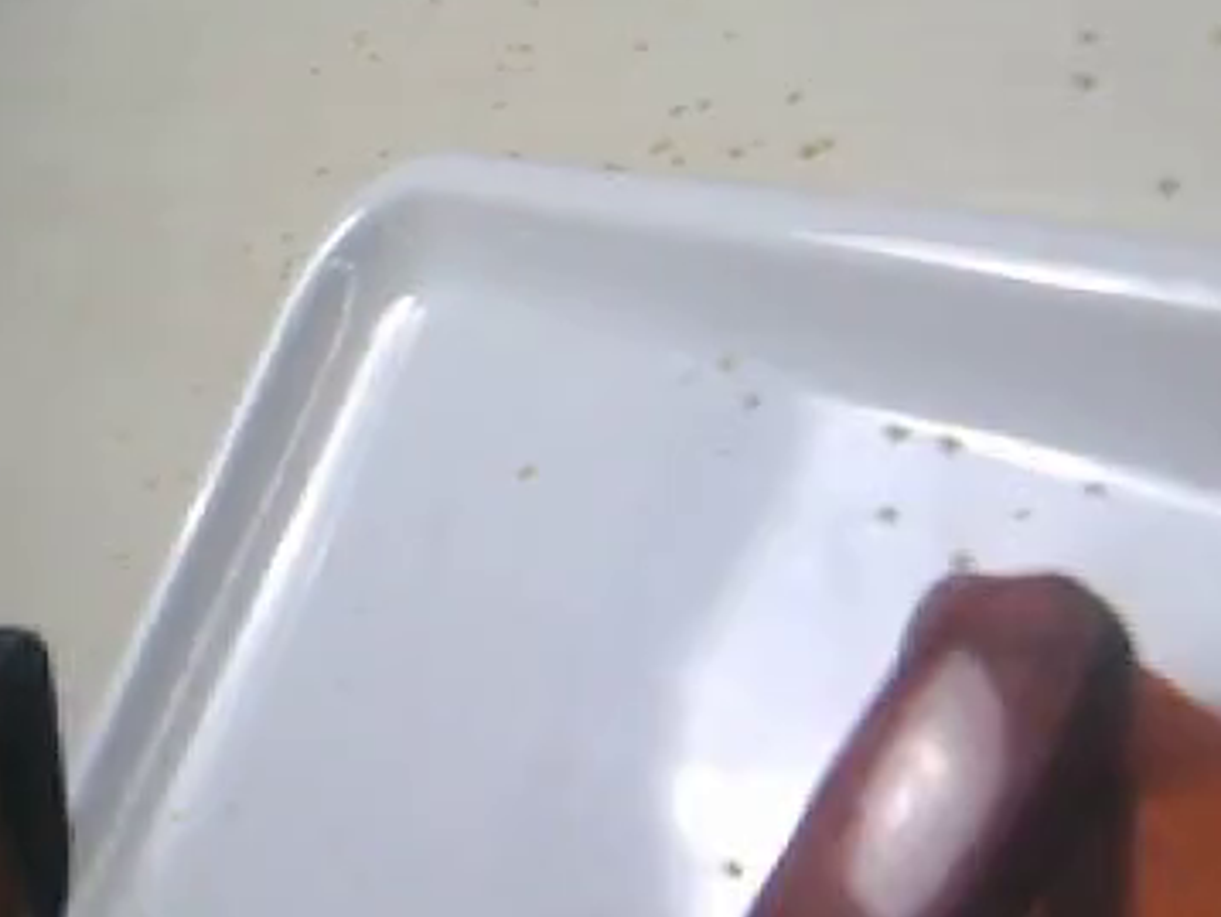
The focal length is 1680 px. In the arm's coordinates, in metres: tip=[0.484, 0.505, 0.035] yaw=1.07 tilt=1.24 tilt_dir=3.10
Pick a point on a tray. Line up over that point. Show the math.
Tray: at (601, 468)
Spot straight below the gripper: (907, 887)
Offset right in the image ≈ -0.035 m
Offset up in the image ≈ 0.057 m
Image right, in the arm's axes = (cos(yaw), sin(yaw)) = (cos(1.07), sin(1.07)) = (0.480, 0.877)
Image up, in the arm's axes = (-sin(yaw), cos(yaw)) = (-0.877, 0.480)
Move = offset right × image right + offset up × image up = -0.035 × (0.480, 0.877) + 0.057 × (-0.877, 0.480) = (-0.067, -0.003) m
New position = tip + move = (0.484, 0.505) + (-0.067, -0.003) = (0.417, 0.502) m
Distance to move = √((-0.067)² + (-0.003)²) = 0.067 m
Lined up before the move (within 0.02 m)? 0.067 ≥ 0.02, so no
